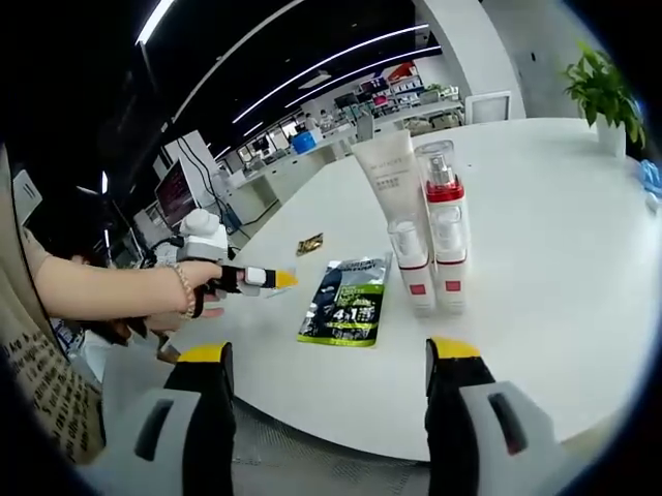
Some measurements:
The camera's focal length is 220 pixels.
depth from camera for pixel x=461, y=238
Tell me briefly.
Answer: Pixel x=461, y=238 is at a depth of 0.153 meters.
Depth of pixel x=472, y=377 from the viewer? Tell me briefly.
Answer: The estimated depth of pixel x=472, y=377 from the camera is 0.061 meters.
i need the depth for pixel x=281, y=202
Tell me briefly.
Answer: Pixel x=281, y=202 is at a depth of 3.238 meters.
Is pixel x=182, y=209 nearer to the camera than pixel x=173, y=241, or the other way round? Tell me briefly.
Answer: Between pixel x=173, y=241 and pixel x=182, y=209, the one that comes first in depth is pixel x=173, y=241.
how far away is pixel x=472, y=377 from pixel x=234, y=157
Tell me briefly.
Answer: Measured in 3D, the distance from pixel x=234, y=157 to pixel x=472, y=377 is 6.013 meters.
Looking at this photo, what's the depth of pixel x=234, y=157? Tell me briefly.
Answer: From the lens, pixel x=234, y=157 is about 4.960 meters away.
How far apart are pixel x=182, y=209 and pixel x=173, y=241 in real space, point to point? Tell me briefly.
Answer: A straight line from pixel x=182, y=209 to pixel x=173, y=241 would be 0.457 meters long.
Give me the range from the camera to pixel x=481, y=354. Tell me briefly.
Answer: The z-distance from the camera to pixel x=481, y=354 is 0.152 meters.
